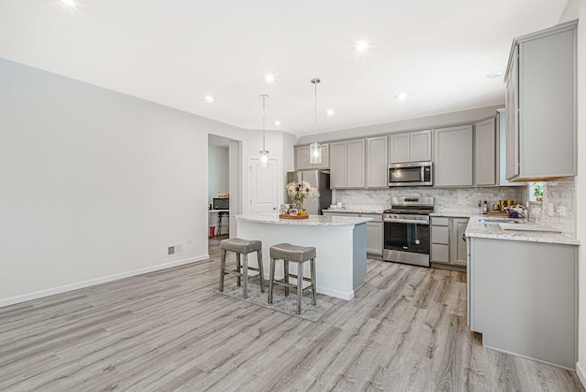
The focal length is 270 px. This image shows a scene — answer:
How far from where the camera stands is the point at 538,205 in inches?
126

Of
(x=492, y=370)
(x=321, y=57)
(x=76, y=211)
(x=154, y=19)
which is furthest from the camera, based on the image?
(x=76, y=211)

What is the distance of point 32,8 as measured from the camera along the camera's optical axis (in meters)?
2.24

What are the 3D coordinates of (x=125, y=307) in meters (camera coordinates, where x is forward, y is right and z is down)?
(3.06, -1.88, 1.25)

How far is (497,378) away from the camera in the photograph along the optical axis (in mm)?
1863

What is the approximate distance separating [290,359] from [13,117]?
3.98 metres

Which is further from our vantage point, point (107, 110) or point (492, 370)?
point (107, 110)

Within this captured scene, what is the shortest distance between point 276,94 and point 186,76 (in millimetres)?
1276

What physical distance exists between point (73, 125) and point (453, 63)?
4.78 m

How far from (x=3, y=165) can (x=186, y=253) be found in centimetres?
268

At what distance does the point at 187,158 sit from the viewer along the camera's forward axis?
16.2 ft

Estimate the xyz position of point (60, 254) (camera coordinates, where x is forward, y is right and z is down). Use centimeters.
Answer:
(347, -296, 75)

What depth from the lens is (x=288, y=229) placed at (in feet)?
12.3

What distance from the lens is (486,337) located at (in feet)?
7.32

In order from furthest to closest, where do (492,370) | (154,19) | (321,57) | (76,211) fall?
(76,211), (321,57), (154,19), (492,370)

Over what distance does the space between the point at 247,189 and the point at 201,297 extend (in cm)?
315

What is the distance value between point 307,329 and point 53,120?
3.93 m

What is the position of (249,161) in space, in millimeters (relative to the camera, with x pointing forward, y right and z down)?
(6193, -998, -789)

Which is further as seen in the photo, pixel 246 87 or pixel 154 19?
pixel 246 87

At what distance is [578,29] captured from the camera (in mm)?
1846

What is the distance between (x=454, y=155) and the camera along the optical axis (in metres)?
4.76

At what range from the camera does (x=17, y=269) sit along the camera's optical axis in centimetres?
315

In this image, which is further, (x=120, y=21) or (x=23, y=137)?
(x=23, y=137)
